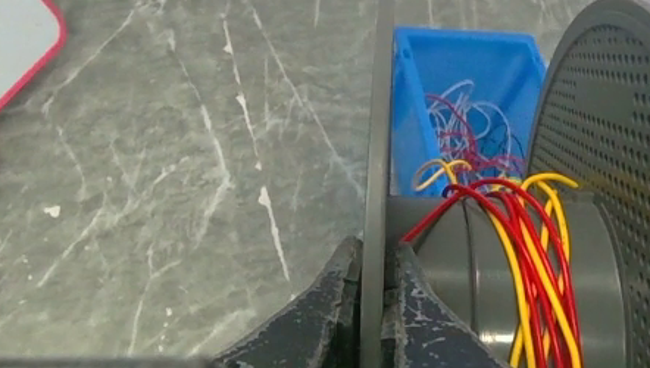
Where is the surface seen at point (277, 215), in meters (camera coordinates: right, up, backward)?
(-0.042, -0.029, -0.604)

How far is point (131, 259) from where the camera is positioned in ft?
1.836

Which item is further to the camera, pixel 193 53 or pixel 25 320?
pixel 193 53

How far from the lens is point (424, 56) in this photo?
2.062 ft

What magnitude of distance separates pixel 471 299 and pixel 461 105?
1.823 feet

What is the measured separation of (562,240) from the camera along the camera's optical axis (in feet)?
0.500

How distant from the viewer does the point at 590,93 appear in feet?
0.549

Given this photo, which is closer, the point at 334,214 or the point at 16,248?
the point at 16,248

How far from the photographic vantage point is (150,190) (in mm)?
598

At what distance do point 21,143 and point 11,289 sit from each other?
142mm

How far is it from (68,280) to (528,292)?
47.2 cm

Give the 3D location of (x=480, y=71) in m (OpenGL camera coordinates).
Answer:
(0.166, 0.120, -0.659)

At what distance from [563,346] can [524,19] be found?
77.1cm

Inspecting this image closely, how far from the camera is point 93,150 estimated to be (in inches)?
24.10

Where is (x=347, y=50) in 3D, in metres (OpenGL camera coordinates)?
(0.029, 0.155, -0.741)

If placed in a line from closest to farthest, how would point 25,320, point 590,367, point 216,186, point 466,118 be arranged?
point 590,367 → point 25,320 → point 216,186 → point 466,118

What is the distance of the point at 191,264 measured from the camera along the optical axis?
565 mm

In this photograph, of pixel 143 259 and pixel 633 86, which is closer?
pixel 633 86

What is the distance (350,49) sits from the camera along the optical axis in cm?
74.4

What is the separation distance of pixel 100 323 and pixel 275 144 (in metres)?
0.231

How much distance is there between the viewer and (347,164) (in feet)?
2.135

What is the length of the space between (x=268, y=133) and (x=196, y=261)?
157 millimetres

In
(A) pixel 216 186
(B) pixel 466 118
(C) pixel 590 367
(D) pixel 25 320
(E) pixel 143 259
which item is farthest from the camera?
(B) pixel 466 118
